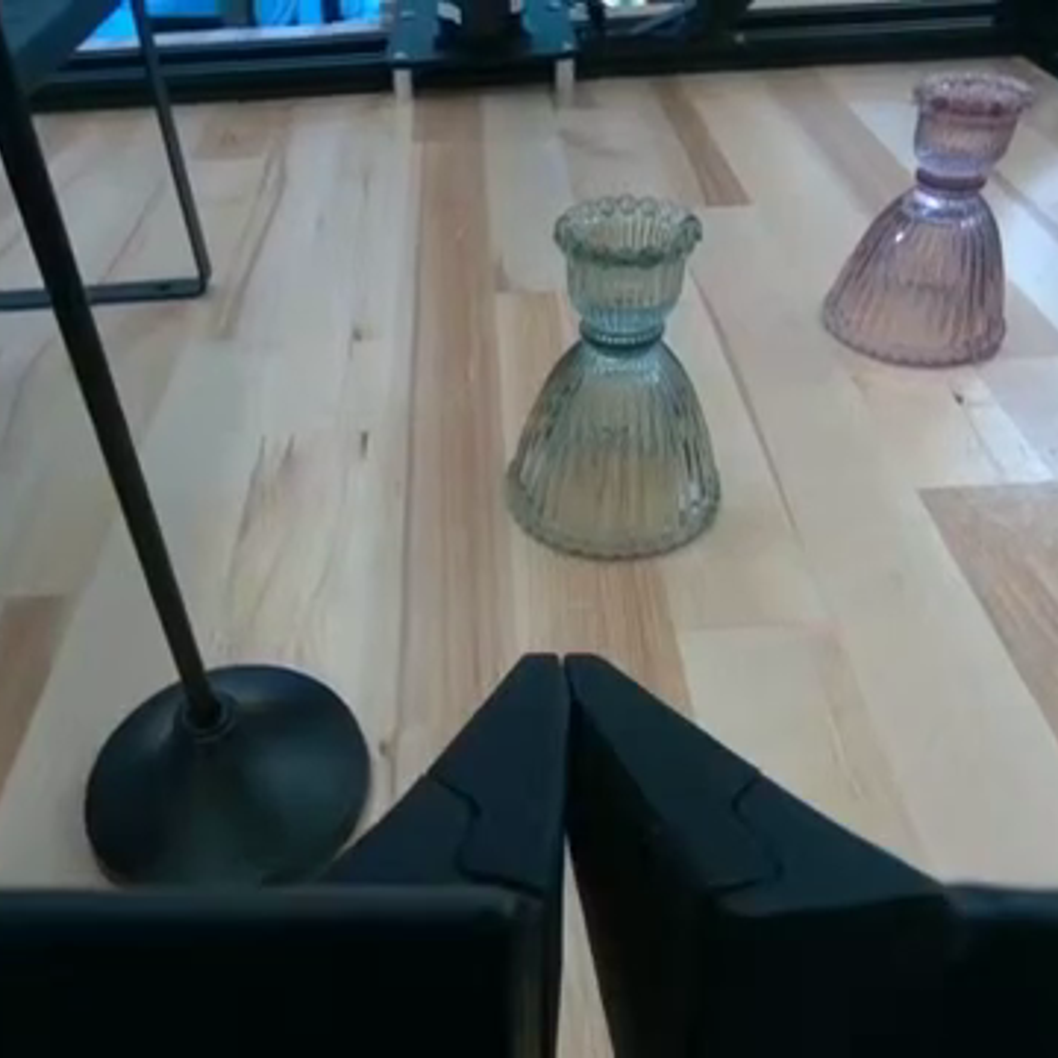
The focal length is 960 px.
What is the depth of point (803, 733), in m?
0.250
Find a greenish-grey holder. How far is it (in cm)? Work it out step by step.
Pixel: (618, 383)
Endpoints: (612, 198), (612, 559)
Size in the image = 559 - 198 = 361 px
Physical size ≈ 10.8 cm
Depth = focal length * physical size / size in the image = 960 * 10.8 / 361 = 28.7 cm
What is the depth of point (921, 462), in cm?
33.1
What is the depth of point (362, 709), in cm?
26.3
